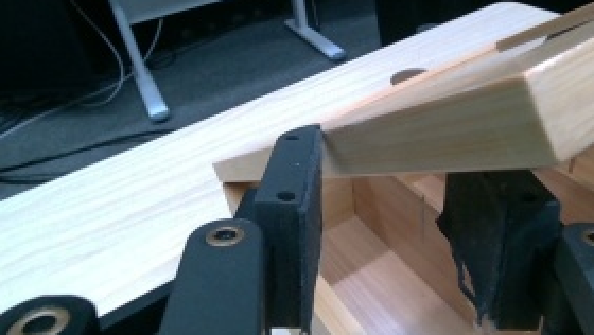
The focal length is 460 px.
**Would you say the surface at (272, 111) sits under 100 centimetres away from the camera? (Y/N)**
Y

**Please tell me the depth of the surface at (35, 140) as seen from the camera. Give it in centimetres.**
approx. 174.1 centimetres

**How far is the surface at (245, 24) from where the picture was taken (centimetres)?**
approx. 237.7 centimetres

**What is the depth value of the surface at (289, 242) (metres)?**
approx. 0.078 metres

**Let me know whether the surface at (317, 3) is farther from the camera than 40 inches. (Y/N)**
Y

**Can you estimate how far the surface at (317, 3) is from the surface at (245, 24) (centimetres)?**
approx. 42.6 centimetres

